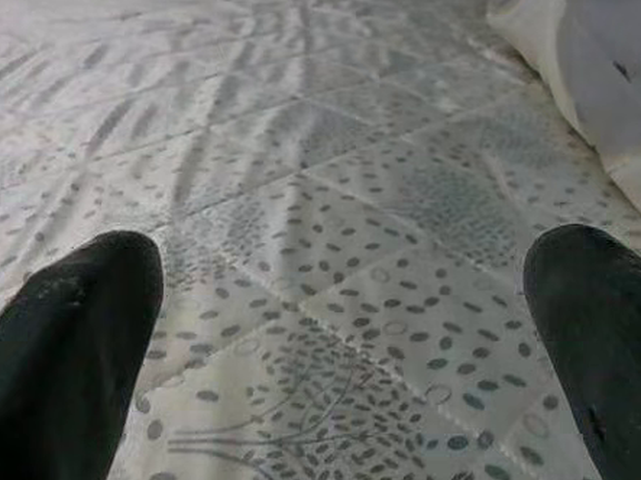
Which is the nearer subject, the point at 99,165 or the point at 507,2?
the point at 99,165

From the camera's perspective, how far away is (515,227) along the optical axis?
1.167 ft

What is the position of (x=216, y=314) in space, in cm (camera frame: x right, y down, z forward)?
(-4.8, 3.4, 27.0)

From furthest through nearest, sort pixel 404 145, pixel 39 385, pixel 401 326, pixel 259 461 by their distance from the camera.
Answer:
1. pixel 404 145
2. pixel 401 326
3. pixel 259 461
4. pixel 39 385

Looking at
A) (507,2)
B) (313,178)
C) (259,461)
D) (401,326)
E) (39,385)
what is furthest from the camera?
(507,2)

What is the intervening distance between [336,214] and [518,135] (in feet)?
0.675

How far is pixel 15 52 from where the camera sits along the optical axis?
0.610 metres

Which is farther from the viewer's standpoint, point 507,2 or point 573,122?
point 507,2

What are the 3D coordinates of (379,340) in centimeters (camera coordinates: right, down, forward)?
(2.6, 4.4, 26.1)

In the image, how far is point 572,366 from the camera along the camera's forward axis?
0.289 feet

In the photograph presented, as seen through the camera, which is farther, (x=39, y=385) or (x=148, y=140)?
(x=148, y=140)

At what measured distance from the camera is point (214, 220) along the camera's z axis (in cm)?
33.9

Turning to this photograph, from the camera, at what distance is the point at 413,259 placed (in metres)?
0.316

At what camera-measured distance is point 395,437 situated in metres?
0.219

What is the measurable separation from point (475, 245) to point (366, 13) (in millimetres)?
542

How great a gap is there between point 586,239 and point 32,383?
0.265 ft

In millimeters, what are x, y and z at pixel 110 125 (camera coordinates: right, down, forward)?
(-163, -89, 453)

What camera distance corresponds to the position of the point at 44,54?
606 mm

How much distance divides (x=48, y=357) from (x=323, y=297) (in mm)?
223

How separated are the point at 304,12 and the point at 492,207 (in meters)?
0.514

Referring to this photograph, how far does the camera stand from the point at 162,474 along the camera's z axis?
0.661 ft

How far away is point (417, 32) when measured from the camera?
27.90 inches

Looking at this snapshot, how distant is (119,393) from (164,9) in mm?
797
